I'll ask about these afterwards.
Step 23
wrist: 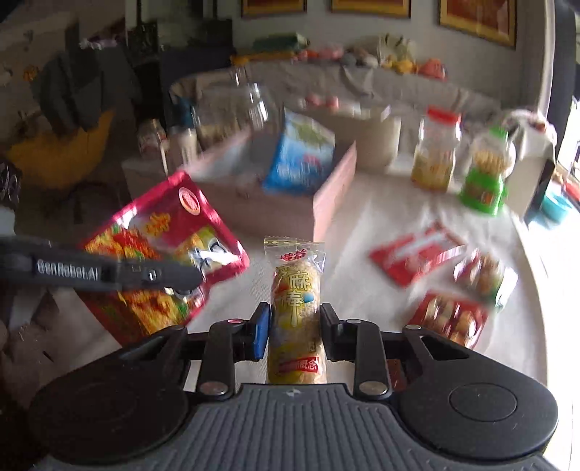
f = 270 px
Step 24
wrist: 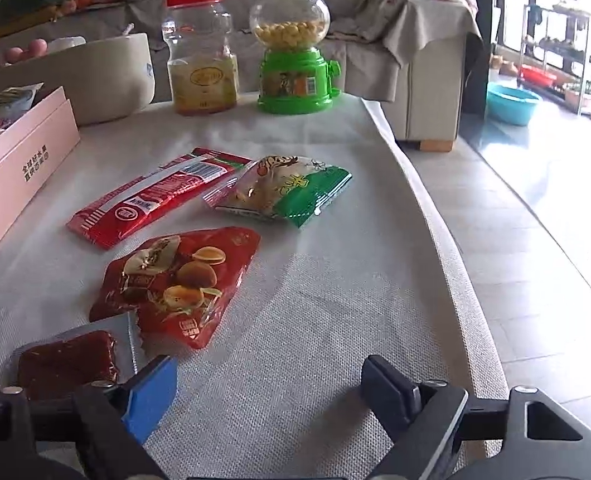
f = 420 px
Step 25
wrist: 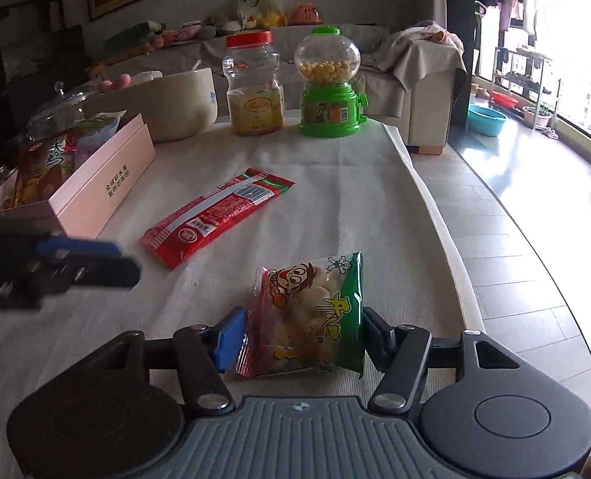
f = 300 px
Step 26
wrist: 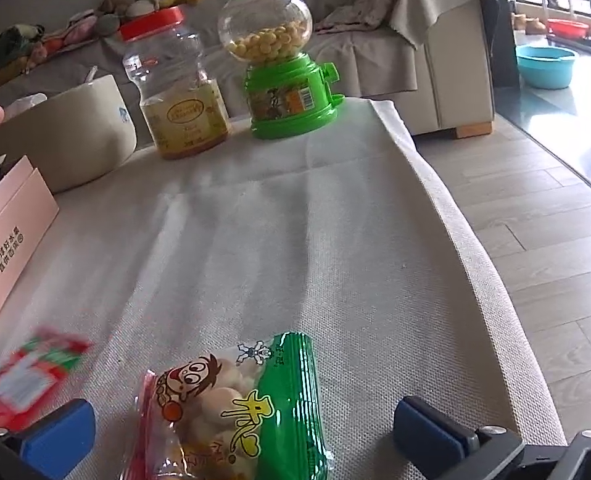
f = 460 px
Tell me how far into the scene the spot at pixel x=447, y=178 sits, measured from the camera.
55.6 inches, roughly.
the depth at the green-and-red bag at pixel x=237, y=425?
The camera is 5.5 inches from the green-and-red bag at pixel x=237, y=425.
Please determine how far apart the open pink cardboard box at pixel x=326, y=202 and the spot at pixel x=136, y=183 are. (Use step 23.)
About 34.1 inches.
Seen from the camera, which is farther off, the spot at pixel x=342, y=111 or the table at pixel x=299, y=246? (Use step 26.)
The more distant is the spot at pixel x=342, y=111.
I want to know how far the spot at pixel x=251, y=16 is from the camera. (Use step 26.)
Roughly 15.2 inches from the viewpoint.
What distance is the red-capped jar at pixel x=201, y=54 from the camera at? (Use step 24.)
16.7 inches or so.
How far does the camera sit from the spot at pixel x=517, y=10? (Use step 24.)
116.4 inches from the camera.
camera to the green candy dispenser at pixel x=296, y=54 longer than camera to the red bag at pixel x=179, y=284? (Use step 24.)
yes
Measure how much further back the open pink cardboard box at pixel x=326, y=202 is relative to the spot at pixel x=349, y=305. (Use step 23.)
Estimated 2.4 inches.
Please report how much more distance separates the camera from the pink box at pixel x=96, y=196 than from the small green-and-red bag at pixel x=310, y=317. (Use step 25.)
Just about 4.8 inches.
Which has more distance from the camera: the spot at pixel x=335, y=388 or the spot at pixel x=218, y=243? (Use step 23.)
The spot at pixel x=218, y=243, I'd say.
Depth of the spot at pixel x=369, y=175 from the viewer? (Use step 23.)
It's 18.5 inches away.
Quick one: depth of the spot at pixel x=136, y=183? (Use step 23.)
Its depth is about 34.5 inches.
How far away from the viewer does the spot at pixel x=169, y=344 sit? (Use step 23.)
The camera is 3.0 inches from the spot at pixel x=169, y=344.
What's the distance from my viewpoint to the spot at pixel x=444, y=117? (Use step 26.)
Its depth is about 62.0 inches.
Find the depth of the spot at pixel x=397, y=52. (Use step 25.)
That's 48.8 inches.
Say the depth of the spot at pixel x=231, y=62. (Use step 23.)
Its depth is about 82.8 inches.
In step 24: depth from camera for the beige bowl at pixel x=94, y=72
It's 16.4 inches away.
